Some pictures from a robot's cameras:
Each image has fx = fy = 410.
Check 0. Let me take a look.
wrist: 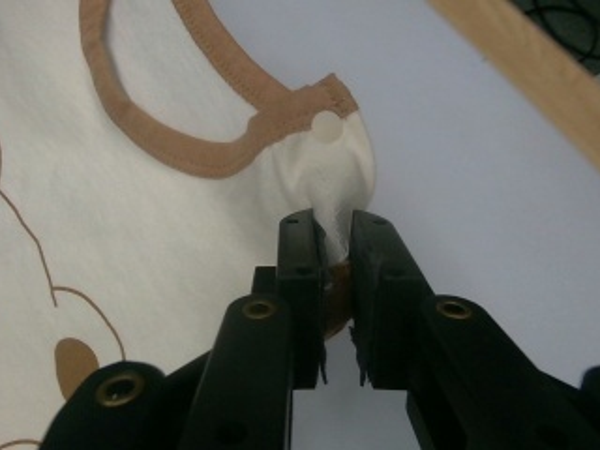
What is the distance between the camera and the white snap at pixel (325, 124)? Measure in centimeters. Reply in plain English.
The camera is 10.5 cm from the white snap at pixel (325, 124).
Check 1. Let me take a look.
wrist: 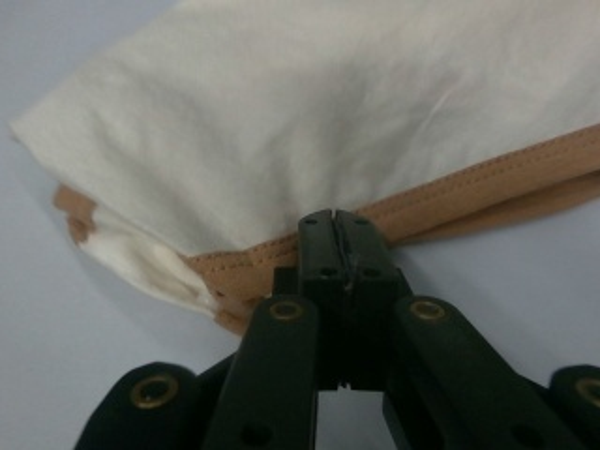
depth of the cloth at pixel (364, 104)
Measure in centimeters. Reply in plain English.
Around 10.7 cm.
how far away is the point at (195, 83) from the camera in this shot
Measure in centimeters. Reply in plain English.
9.9 cm.
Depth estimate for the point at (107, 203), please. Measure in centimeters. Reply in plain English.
I'd estimate 8.5 cm.
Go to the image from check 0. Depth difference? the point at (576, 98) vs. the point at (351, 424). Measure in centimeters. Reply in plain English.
The point at (576, 98) is 14.0 cm farther back.
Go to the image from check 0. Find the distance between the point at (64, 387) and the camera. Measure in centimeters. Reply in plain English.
17.5 cm from the camera.
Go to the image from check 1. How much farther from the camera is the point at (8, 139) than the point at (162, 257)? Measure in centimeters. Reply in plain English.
The point at (8, 139) sits 4.5 cm further back.
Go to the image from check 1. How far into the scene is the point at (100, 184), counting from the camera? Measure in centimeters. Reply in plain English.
I'd estimate 8.6 cm.
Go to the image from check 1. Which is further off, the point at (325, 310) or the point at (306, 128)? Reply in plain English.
The point at (306, 128) lies farther out.
